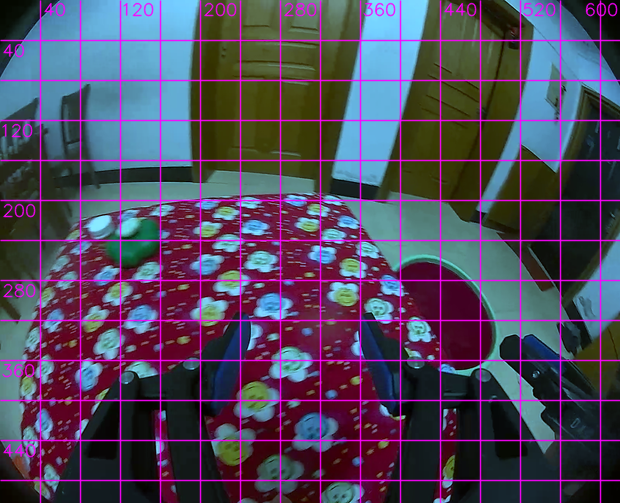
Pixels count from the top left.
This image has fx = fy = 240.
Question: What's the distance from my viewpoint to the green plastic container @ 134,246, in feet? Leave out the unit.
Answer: 0.9

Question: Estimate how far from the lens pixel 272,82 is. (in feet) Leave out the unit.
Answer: 4.1

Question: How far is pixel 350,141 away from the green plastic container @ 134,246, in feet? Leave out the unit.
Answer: 4.6

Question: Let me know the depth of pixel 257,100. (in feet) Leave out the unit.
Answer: 4.4

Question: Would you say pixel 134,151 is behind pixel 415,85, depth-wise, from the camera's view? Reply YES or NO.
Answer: YES

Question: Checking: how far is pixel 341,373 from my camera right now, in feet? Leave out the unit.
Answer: 0.7

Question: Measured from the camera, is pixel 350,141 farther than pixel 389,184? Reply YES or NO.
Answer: NO

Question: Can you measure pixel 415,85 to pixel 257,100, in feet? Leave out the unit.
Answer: 3.4

